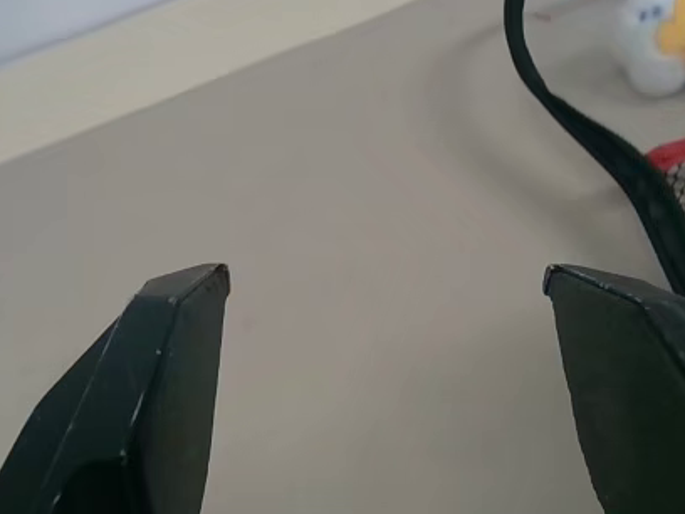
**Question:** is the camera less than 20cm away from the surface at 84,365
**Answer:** yes

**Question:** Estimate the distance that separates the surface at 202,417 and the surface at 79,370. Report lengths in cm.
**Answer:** ~1.9cm

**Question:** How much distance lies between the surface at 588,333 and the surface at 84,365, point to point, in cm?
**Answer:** ~6.5cm

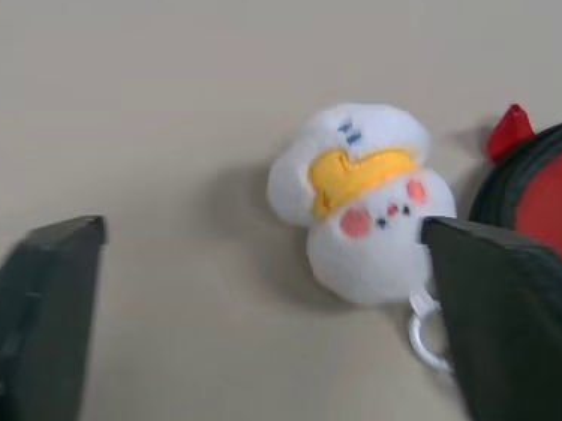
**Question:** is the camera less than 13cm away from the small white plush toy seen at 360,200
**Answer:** no

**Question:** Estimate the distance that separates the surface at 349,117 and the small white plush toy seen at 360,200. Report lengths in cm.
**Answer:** ~3.1cm

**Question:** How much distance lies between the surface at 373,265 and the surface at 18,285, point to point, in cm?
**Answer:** ~13.4cm

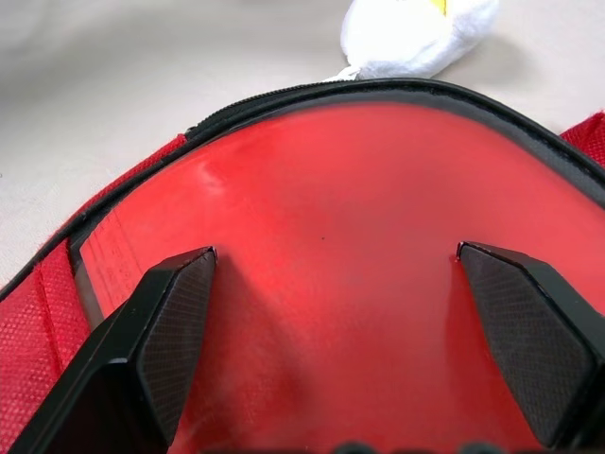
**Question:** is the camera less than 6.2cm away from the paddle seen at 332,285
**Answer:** no

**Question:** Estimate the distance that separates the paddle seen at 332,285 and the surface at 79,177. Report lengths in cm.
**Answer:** ~12.3cm

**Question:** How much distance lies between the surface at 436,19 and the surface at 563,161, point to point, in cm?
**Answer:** ~7.4cm

